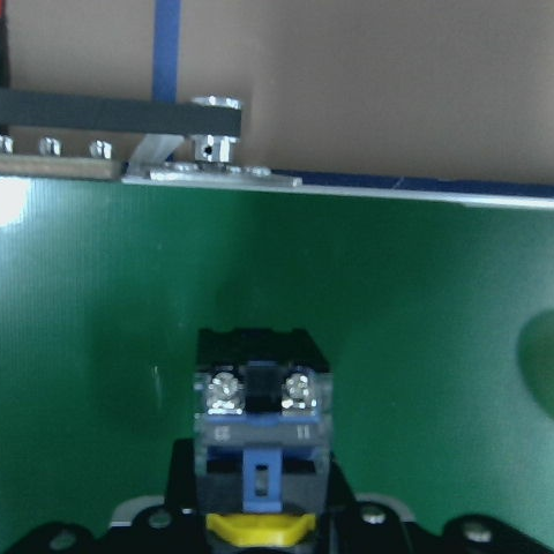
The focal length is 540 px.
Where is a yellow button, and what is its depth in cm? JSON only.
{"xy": [244, 530], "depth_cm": 12.0}
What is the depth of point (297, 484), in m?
0.123
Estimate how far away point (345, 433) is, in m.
0.185
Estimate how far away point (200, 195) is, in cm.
16.0
